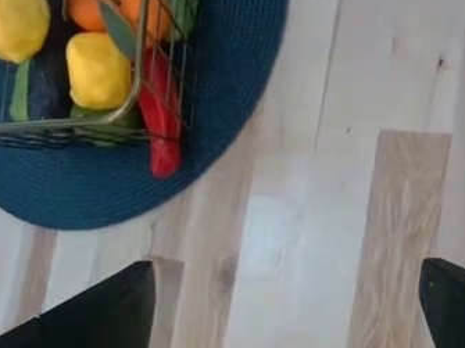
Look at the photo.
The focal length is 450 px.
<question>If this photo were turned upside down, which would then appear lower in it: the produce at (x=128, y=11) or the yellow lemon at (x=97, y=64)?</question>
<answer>the produce</answer>
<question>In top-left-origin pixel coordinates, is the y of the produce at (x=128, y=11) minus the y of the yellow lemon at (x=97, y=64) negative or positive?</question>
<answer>negative</answer>
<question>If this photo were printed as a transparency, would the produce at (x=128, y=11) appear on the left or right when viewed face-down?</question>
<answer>right</answer>
